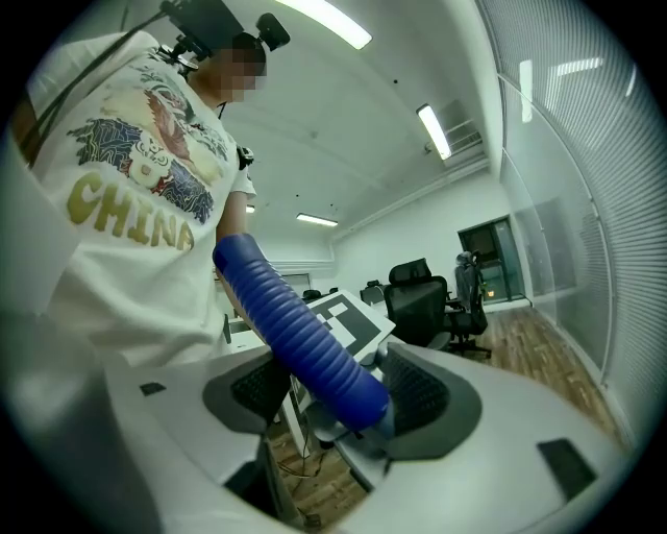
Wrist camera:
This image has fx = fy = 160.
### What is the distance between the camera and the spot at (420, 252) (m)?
about 3.816 metres

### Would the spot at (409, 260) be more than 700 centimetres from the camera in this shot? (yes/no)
no

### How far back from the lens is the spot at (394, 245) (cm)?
about 432.3 centimetres

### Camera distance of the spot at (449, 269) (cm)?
about 332.4 centimetres

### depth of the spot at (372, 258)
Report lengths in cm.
about 485.2 centimetres

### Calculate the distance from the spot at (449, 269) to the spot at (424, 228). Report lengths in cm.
about 119.8 centimetres

